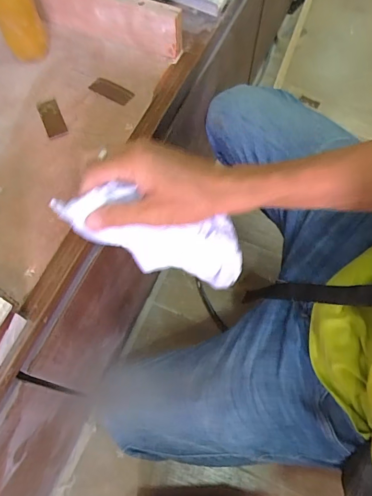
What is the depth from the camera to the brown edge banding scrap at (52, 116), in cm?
41.8
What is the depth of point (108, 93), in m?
0.437
